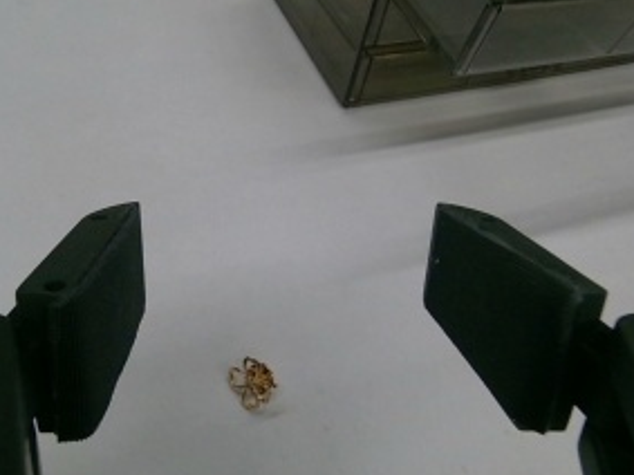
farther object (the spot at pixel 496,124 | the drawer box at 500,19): the spot at pixel 496,124
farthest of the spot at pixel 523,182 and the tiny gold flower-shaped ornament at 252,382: the spot at pixel 523,182
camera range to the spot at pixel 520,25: 18.5 cm
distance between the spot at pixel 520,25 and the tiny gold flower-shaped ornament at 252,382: 16.2 cm
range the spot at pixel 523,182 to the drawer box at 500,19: 10.5 cm
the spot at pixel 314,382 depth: 18.6 cm
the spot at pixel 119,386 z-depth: 17.0 cm
